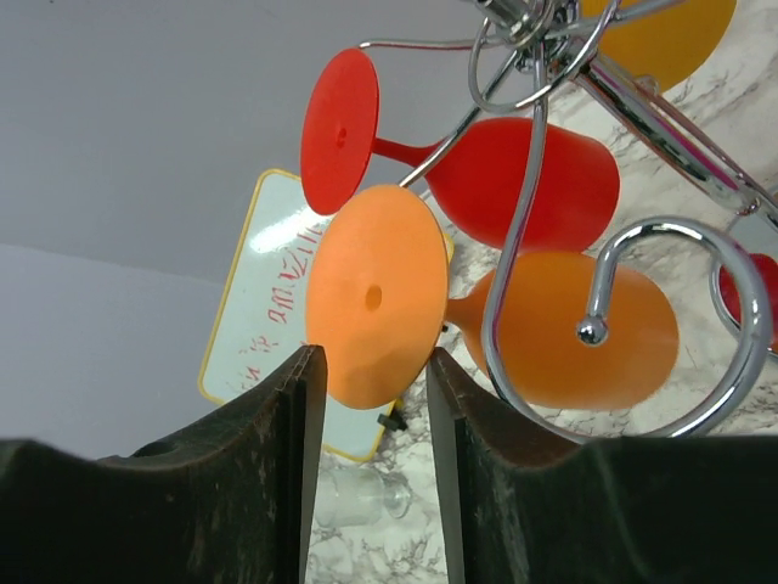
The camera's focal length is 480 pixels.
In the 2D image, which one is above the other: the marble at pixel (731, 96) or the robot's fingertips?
The marble at pixel (731, 96)
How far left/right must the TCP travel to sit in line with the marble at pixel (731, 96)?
Right: 29.7 cm
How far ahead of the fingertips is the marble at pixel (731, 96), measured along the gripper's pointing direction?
30.7 cm
